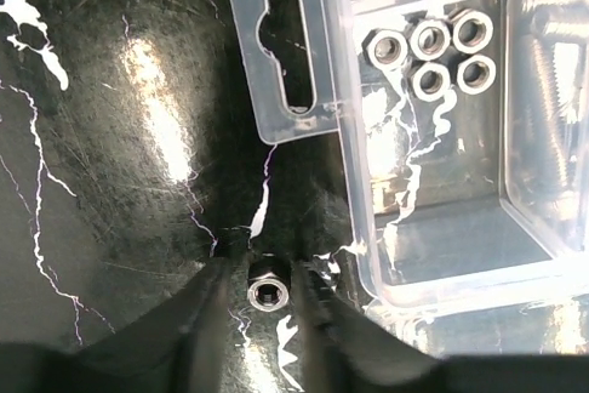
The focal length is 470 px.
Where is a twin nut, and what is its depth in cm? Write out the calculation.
Position in the image: (388, 50)
Edges: (426, 18), (439, 98)
Apparent size = √((439 − 426)² + (98 − 18)²) = 81 px
Physical size ≈ 2.1 cm
Depth = focal length × physical size / apparent size = 470 × 2.1 / 81 = 12.2 cm
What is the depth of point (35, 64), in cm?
12.4
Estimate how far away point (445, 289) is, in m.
0.115
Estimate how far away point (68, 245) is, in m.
0.148
